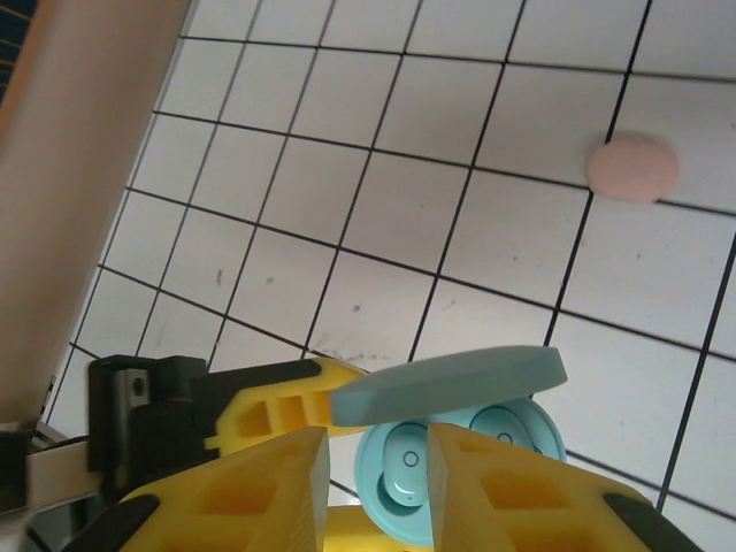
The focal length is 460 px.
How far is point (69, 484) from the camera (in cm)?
12.8
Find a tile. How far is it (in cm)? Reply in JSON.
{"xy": [435, 115], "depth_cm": 41.9}
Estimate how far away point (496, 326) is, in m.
0.369
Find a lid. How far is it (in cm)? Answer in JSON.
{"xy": [487, 376], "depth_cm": 9.6}
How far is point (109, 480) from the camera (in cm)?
13.5
